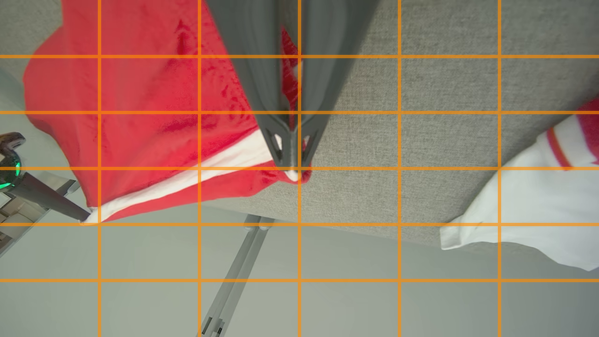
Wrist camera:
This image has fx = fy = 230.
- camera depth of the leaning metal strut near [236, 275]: 53 centimetres
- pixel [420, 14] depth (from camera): 9 centimetres
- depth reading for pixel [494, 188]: 13 centimetres
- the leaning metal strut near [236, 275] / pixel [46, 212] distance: 93 centimetres
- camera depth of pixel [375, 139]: 14 centimetres
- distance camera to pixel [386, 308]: 41 centimetres
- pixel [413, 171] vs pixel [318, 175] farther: Pixel [318, 175]
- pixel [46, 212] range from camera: 86 centimetres
